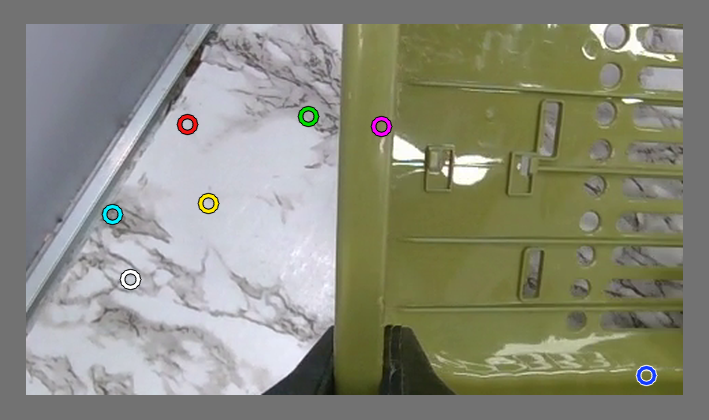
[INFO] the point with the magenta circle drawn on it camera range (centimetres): 10.9
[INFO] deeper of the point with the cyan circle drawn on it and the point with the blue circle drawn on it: point with the cyan circle drawn on it
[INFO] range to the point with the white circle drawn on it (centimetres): 33.2
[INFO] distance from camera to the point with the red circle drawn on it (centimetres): 35.4
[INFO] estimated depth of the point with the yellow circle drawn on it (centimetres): 34.1
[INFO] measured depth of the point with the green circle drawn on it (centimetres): 35.2
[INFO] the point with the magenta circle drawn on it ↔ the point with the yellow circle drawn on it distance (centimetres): 24.8
